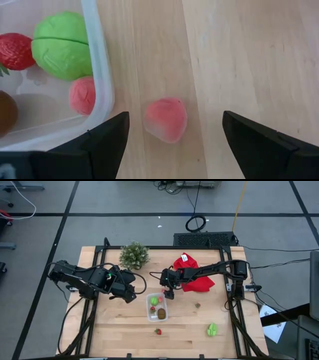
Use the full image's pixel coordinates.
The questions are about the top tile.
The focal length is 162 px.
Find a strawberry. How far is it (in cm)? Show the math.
Pixel: (14, 49)
Edge pixels: (17, 33), (17, 70)
Apparent span = 70 - 33 = 37 px
Physical span ~ 3.0 cm
Depth = focal length * physical span / apparent span = 162 * 3.0 / 37 = 13.1 cm
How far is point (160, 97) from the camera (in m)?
0.137
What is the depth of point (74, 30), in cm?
11.1
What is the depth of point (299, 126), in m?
0.121
